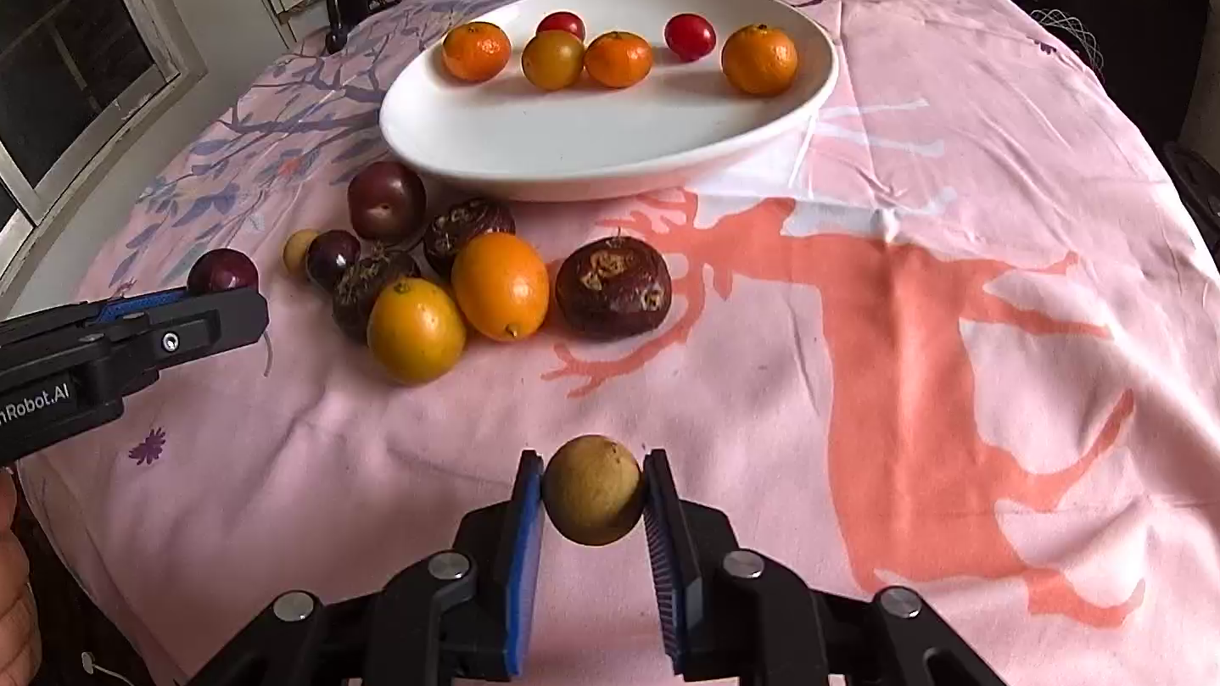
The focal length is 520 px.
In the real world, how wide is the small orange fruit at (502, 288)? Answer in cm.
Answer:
3.4 cm
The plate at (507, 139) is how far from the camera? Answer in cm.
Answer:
26.1 cm
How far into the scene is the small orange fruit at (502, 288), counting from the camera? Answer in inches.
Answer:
6.7 in
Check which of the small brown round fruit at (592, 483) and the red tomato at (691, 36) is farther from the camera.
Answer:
The red tomato
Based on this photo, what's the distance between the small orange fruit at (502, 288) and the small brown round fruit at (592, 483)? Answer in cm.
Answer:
8.7 cm
